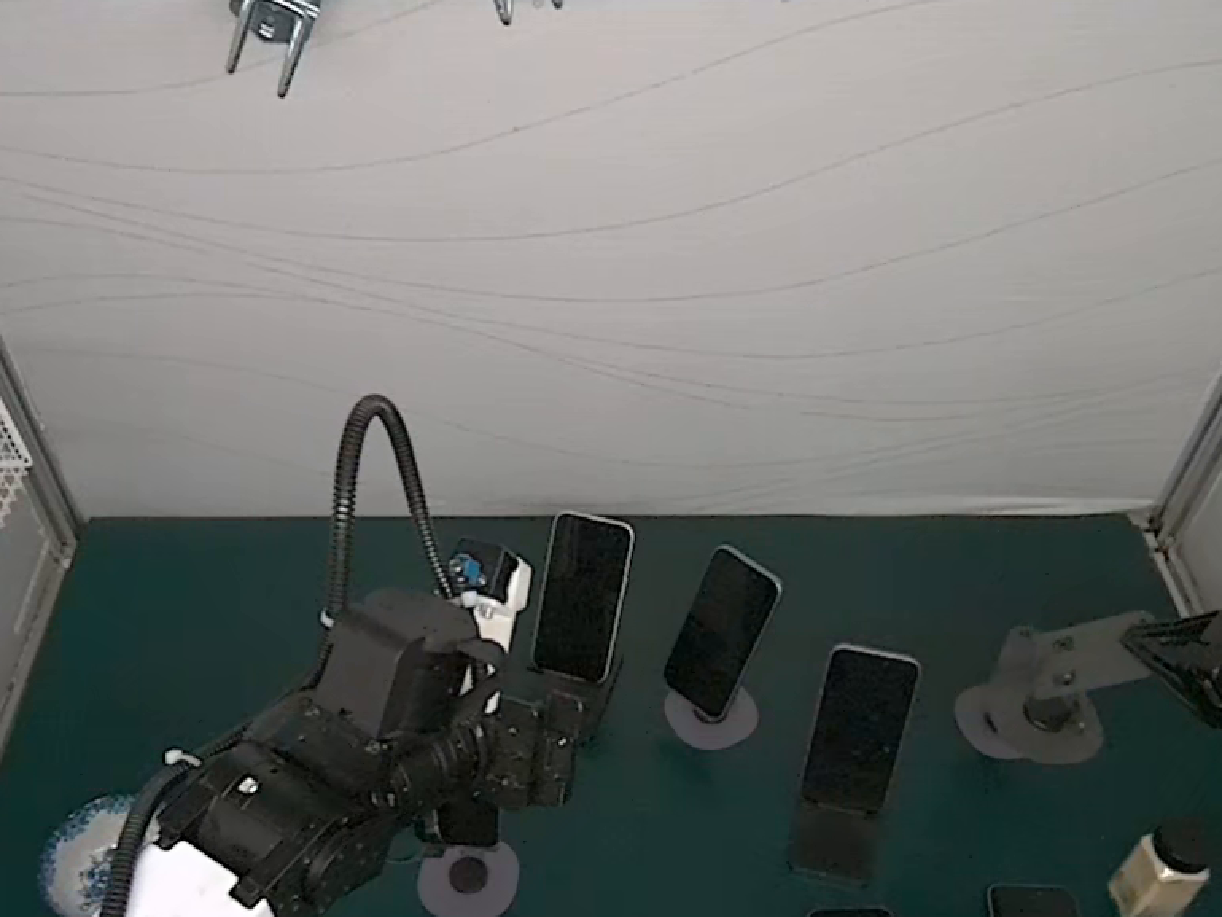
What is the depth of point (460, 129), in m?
0.95
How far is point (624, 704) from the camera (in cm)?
110.5
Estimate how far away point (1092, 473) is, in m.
1.23
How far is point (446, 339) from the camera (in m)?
1.10
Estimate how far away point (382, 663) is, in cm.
53.6
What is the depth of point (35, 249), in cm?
101.4
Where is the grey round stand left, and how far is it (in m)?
(465, 882), 0.978 m
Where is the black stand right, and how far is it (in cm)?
(818, 847), 101.1 cm
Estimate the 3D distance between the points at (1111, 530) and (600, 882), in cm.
70.8
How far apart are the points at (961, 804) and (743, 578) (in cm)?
32.0
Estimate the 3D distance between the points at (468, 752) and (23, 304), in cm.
70.9
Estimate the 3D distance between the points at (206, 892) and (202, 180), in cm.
71.4
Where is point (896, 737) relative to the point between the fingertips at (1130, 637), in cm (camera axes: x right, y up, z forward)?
-12.4, -8.1, 13.4
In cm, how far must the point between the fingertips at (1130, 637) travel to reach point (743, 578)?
30.2
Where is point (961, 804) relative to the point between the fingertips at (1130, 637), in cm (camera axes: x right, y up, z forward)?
-2.2, -15.8, 28.6
